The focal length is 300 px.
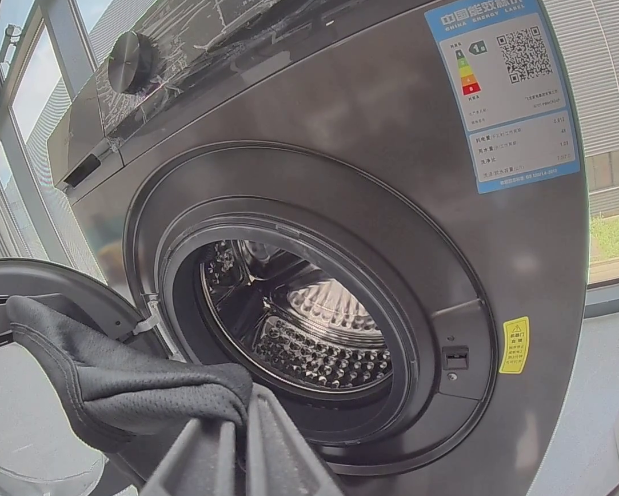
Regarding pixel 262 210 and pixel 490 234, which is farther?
pixel 262 210

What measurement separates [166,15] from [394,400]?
0.421m

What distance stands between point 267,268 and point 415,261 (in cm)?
49.7

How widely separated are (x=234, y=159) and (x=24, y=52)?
238.7cm

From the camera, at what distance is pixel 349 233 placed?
0.781ft

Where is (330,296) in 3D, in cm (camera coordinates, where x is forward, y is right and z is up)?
(63.1, 4.6, -10.1)

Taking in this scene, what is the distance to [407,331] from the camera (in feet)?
0.818

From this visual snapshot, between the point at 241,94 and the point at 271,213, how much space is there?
0.101 metres

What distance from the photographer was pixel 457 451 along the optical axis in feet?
0.929

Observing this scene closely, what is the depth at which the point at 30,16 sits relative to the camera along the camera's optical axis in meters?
0.989

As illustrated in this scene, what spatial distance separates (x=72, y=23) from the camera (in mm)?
941

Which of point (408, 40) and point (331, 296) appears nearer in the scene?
point (408, 40)

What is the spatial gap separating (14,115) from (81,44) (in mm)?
1530

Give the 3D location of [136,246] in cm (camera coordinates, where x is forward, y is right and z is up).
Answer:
(35.3, -22.9, 0.0)

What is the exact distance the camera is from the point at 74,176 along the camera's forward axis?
33.3 cm

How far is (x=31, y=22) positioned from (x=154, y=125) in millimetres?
2150

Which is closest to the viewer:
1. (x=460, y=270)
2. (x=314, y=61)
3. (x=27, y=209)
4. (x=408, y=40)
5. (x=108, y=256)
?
(x=408, y=40)

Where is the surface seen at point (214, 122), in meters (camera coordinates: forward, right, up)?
(0.221, -0.074, 0.103)

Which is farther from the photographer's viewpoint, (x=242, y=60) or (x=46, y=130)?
(x=46, y=130)

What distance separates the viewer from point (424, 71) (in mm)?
160

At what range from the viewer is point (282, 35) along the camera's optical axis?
17.1 centimetres

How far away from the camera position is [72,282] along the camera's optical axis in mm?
322

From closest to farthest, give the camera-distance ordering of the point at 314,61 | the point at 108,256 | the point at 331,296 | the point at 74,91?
the point at 314,61 → the point at 108,256 → the point at 331,296 → the point at 74,91
